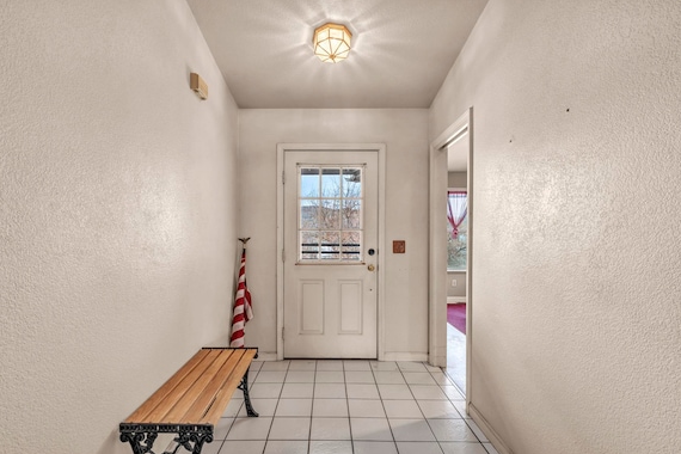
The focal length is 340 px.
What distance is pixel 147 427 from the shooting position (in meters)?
1.33

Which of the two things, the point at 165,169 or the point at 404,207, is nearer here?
the point at 165,169

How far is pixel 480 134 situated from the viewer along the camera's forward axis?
2.26 meters

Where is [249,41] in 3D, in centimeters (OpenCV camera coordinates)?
(-65, -131, 241)

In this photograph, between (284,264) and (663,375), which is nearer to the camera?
(663,375)

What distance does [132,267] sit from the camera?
1.45m

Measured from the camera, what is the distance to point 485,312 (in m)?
2.15

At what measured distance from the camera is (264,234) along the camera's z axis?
347 centimetres

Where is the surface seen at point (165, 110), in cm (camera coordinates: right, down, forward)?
(-93, -62, 179)

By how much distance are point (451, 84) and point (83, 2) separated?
248 centimetres

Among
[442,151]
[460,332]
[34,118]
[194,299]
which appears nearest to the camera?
[34,118]

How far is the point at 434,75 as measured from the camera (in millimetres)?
2902

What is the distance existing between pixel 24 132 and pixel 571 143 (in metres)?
1.82

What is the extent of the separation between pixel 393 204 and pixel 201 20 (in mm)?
2238

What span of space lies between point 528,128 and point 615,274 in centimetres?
84

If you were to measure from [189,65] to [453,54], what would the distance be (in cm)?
189

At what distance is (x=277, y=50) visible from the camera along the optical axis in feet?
8.23

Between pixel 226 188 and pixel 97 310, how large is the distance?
194cm

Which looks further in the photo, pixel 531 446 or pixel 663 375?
pixel 531 446

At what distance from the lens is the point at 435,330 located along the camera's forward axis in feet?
11.0

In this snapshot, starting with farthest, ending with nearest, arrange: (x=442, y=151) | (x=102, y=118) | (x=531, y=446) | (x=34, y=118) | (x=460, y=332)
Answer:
1. (x=460, y=332)
2. (x=442, y=151)
3. (x=531, y=446)
4. (x=102, y=118)
5. (x=34, y=118)

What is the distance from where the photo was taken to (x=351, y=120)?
138 inches

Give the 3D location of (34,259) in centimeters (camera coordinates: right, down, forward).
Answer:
(-87, 9, 94)
